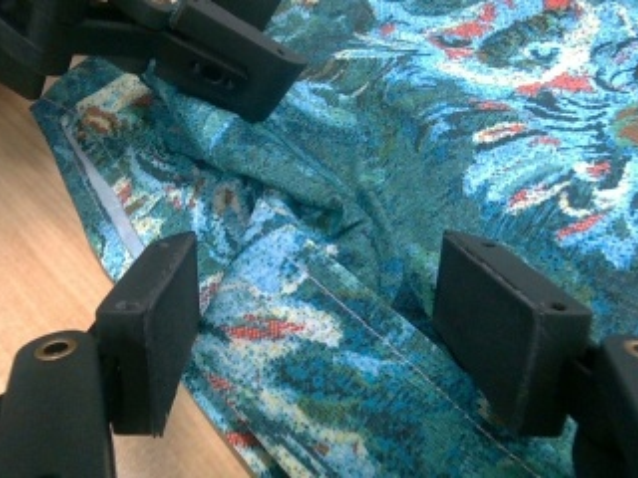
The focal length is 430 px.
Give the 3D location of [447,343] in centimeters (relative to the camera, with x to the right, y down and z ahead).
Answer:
(2.5, 2.1, 8.8)

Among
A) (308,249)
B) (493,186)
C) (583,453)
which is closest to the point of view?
(583,453)

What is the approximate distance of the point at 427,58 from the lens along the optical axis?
150 millimetres

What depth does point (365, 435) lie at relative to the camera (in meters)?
0.08

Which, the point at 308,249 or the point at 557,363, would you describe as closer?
the point at 557,363

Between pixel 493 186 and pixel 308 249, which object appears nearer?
pixel 308 249

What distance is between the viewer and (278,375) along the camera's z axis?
8.7 centimetres

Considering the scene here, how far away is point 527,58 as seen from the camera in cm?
15.0

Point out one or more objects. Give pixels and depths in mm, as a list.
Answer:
- cloth (507, 120): 135 mm

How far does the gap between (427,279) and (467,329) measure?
0.03 m

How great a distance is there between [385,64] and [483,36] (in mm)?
37

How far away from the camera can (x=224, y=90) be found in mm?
122

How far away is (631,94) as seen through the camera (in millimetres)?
141

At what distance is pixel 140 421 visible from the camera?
0.215ft

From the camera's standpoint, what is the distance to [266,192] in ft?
0.36

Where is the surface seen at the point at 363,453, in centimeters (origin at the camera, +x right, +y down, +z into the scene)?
(0.8, 3.9, 8.0)

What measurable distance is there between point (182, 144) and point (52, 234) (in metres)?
0.05

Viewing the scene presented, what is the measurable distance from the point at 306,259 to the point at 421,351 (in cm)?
3.0
